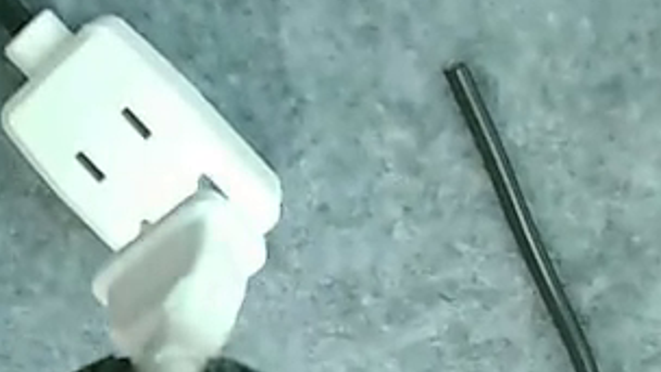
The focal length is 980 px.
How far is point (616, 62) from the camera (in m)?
0.191
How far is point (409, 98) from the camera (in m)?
0.191
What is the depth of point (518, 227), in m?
0.200
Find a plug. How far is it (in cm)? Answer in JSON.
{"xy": [114, 129], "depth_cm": 17.3}
